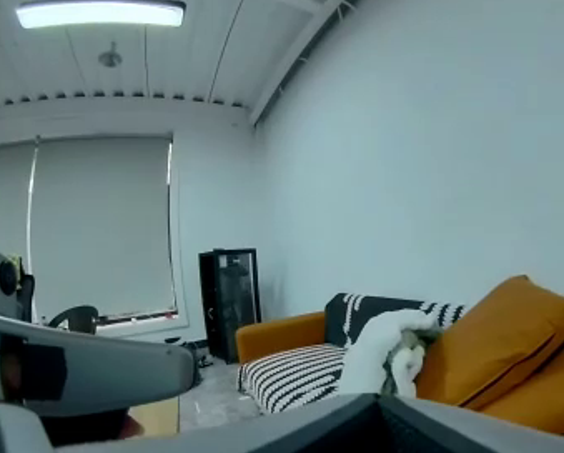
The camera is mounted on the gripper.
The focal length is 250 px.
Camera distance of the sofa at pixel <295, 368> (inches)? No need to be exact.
41 in.

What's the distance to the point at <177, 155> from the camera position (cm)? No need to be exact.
312 cm.

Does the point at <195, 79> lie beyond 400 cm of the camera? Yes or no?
No.

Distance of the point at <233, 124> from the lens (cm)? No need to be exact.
337 cm.

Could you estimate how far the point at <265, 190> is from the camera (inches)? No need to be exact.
121 in.

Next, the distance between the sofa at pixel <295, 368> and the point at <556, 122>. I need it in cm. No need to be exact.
138 cm.

